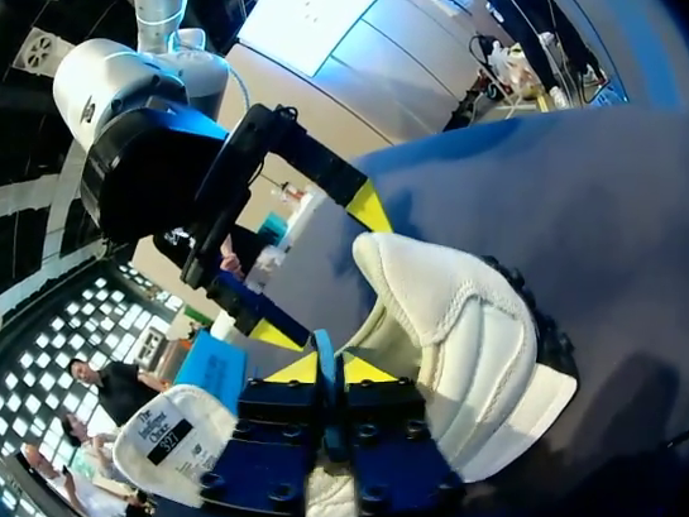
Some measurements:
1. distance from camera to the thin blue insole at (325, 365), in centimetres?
Around 9.5 cm.
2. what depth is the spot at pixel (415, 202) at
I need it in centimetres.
Around 34.9 cm.
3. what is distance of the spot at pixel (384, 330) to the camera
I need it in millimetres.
Around 129 mm.
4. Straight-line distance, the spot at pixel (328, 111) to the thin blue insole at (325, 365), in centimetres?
Around 203.5 cm.
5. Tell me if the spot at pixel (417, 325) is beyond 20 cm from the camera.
No.
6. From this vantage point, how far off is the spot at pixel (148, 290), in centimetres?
Around 501.5 cm.
